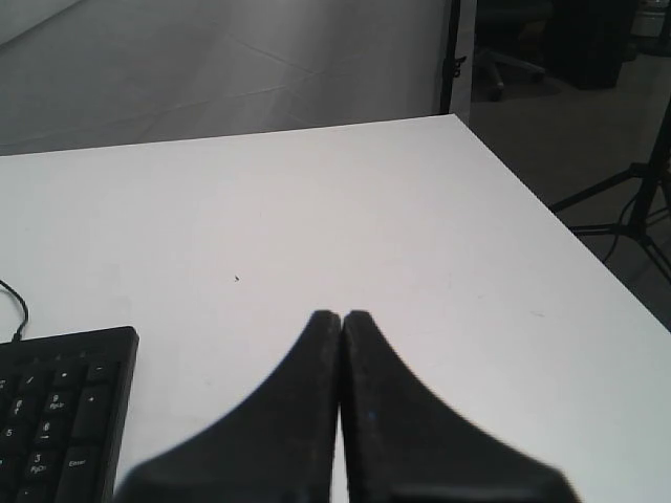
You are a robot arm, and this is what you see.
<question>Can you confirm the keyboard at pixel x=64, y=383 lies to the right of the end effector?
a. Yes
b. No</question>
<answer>b.</answer>
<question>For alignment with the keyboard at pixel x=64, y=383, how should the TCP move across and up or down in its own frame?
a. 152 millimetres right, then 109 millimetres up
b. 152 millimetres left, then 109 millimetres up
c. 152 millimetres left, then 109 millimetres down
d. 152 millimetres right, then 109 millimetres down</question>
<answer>c.</answer>
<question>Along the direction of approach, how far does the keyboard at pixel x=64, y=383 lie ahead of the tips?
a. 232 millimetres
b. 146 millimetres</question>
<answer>b.</answer>
